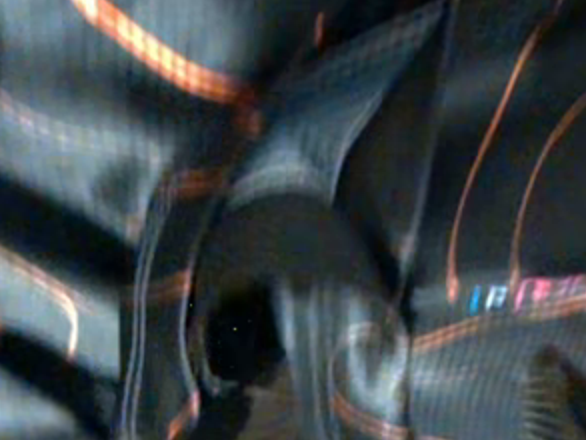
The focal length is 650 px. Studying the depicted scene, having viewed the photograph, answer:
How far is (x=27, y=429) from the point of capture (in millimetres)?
156

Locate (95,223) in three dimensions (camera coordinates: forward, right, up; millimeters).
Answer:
(134, -37, 0)

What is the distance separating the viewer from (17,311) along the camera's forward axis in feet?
0.467

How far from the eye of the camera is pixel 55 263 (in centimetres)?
13.5

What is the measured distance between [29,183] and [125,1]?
3.8cm

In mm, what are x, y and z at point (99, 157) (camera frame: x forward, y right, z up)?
(126, -35, 12)

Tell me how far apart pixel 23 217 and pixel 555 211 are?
0.096 m

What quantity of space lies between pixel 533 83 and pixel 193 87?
61 millimetres

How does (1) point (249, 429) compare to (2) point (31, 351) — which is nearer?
(1) point (249, 429)

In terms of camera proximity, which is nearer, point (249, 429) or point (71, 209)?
point (249, 429)

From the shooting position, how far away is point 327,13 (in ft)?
0.371

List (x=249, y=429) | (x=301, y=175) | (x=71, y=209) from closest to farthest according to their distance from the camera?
(x=249, y=429), (x=301, y=175), (x=71, y=209)

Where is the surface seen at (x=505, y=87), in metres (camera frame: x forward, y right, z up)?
(0.103, 0.035, 0.022)

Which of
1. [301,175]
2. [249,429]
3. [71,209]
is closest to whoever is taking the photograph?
[249,429]

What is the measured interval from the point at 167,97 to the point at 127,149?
0.012m

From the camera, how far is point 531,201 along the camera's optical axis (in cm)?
10.3

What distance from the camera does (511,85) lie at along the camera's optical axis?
10.3cm

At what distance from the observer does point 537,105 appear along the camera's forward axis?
0.336ft

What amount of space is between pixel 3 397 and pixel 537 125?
12.4 cm

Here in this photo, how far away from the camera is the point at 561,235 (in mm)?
102

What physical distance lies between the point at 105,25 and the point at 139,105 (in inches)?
0.58

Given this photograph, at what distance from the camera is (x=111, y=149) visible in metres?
0.125

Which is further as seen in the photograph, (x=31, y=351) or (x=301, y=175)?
(x=31, y=351)
